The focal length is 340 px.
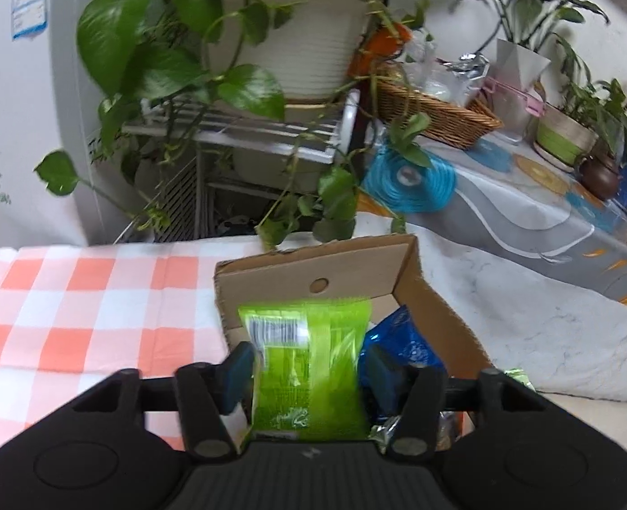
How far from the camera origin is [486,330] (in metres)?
0.528

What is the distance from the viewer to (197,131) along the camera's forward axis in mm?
294

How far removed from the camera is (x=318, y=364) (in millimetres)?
138

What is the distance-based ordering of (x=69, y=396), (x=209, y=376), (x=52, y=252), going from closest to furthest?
(x=209, y=376)
(x=69, y=396)
(x=52, y=252)

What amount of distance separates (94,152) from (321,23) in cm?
29.9

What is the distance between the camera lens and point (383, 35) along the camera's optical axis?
0.351m

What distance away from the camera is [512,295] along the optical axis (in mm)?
467

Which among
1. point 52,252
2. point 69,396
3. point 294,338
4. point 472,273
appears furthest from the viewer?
point 472,273

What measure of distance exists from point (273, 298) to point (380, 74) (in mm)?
319

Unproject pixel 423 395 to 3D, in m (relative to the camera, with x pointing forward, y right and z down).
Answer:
(0.080, 0.029, 0.037)

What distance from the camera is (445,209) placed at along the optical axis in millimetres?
401

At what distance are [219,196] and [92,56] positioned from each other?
0.658 meters

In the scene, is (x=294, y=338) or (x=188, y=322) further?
(x=188, y=322)

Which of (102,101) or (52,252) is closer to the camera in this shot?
(102,101)

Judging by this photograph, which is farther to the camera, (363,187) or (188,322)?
(363,187)

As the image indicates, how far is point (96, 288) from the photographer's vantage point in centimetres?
32.3

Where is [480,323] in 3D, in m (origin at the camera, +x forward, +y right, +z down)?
(0.520, 0.289, 0.116)

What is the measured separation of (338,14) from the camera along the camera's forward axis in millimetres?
260

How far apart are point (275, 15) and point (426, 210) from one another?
297mm

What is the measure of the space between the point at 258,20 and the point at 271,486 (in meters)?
0.269

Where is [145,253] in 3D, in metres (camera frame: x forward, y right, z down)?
(0.381, -0.208, -0.003)

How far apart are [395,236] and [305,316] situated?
186 millimetres

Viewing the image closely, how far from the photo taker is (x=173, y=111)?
283mm
